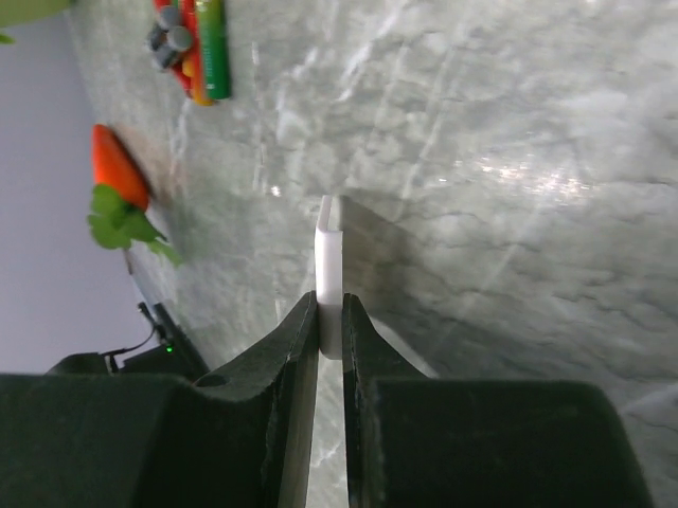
nearest pick (the thin white plate at pixel (329, 249), the spot at (573, 305)) ... the spot at (573, 305)
depth at the spot at (417, 72) ... 10.5 cm
depth separation the spot at (337, 332) to the spot at (111, 234) ... 19.1 cm
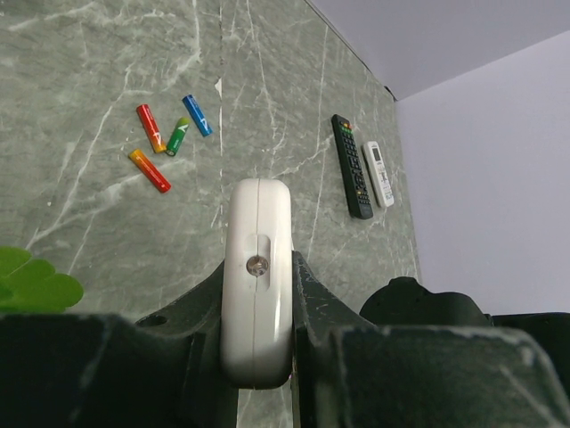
nearest pick (the remote control at pixel (353, 169), the spot at (442, 65)) ... the remote control at pixel (353, 169)
depth at the spot at (552, 272) ... 68.4 cm
depth separation the spot at (142, 412) to the spot at (127, 213) ... 24.6 cm
